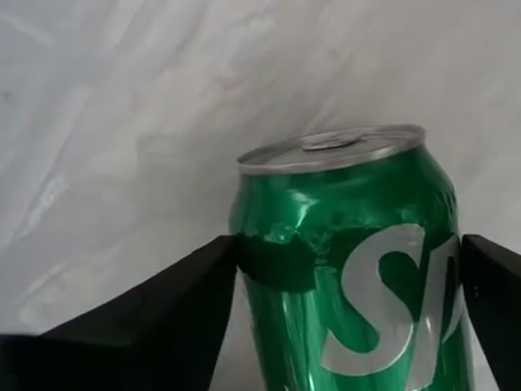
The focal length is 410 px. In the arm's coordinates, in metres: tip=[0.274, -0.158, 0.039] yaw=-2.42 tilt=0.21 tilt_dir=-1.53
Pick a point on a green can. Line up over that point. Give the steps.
Green can: pixel (352, 264)
Spot straight below the gripper: (341, 251)
Error right in the picture: about -0.002 m
Error up in the picture: about 0.006 m (measured in the arm's xy plane; from this camera angle, the point appears below the landing spot)
Picture right, in the arm's axes = (cos(yaw), sin(yaw)) = (cos(-2.42), sin(-2.42)) = (-0.751, -0.661)
Picture up, in the arm's axes = (-sin(yaw), cos(yaw)) = (0.661, -0.751)
Move = error right * picture right + error up * picture up = -0.002 * (-0.751, -0.661) + 0.006 * (0.661, -0.751) = (0.005, -0.003) m
Target = tip + move = (0.274, -0.158) + (0.005, -0.003) = (0.279, -0.161) m
Length of the move = sqrt(0.005^2 + (-0.003)^2) = 0.006 m
Lined up already (within 0.02 m)? 0.006 < 0.02, so yes
